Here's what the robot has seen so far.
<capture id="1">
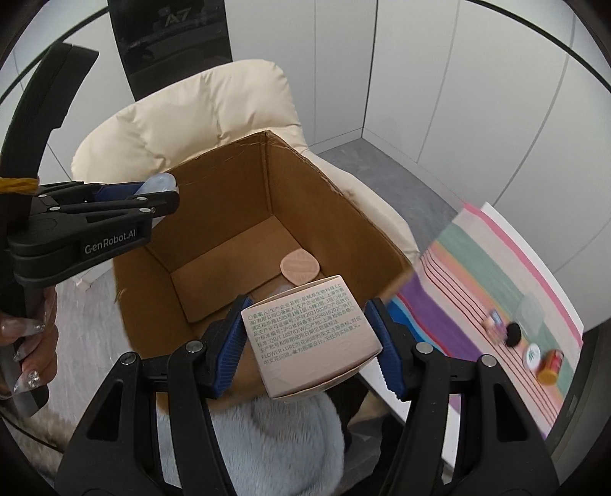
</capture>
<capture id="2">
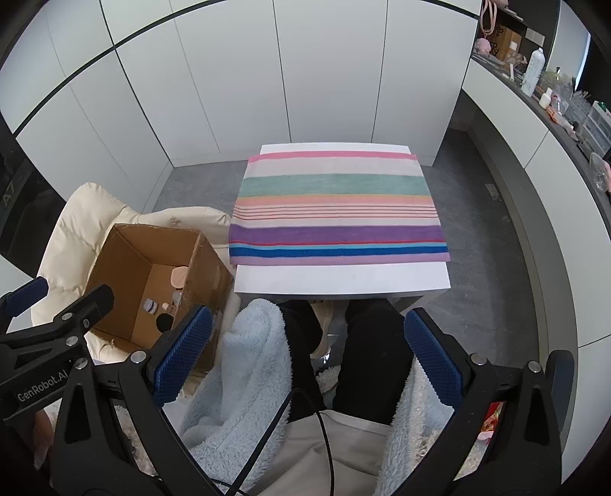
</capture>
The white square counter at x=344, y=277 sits fifty-four centimetres from the camera.
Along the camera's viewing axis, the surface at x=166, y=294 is fifty-six centimetres out.
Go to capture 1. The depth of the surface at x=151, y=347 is nineteen centimetres.
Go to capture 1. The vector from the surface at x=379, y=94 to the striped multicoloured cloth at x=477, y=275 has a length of one hundred ten centimetres.
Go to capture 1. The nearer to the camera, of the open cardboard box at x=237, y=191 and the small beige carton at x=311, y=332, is the small beige carton.
